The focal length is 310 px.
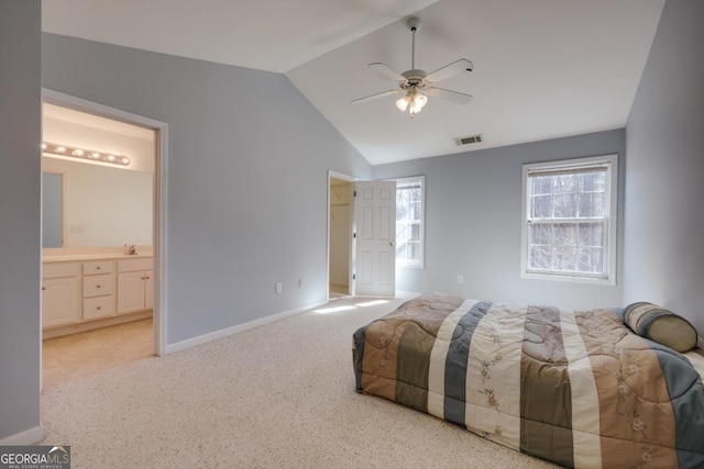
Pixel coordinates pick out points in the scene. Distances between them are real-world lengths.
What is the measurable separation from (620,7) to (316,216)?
12.1 feet

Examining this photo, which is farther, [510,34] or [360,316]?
[360,316]

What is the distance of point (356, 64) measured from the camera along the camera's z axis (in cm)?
342

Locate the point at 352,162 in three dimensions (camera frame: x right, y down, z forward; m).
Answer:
(0.01, -1.24, 5.25)

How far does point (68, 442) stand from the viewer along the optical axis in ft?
5.44

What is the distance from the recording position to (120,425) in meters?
1.81

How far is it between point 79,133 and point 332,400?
4304 millimetres

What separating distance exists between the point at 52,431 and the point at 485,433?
2.44 meters

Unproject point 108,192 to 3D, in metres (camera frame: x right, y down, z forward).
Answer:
(-3.18, -0.55, 4.00)

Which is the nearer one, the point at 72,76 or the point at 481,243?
the point at 72,76

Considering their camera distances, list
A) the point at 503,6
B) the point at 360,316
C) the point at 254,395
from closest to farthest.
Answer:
the point at 254,395 → the point at 503,6 → the point at 360,316

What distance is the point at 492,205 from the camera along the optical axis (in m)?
4.55

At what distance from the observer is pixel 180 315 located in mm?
2918

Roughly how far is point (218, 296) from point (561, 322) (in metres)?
3.07

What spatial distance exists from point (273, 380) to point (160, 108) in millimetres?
2560

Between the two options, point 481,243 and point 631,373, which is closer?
point 631,373

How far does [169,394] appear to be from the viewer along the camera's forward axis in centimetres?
215

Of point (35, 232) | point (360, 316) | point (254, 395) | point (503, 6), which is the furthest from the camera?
point (360, 316)

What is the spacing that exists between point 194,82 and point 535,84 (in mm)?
3527

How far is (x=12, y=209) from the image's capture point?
1.57 m

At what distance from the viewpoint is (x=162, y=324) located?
2777 mm

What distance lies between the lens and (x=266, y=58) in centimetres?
332

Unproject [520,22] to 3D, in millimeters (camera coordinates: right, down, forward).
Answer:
(1462, -1838, 2658)
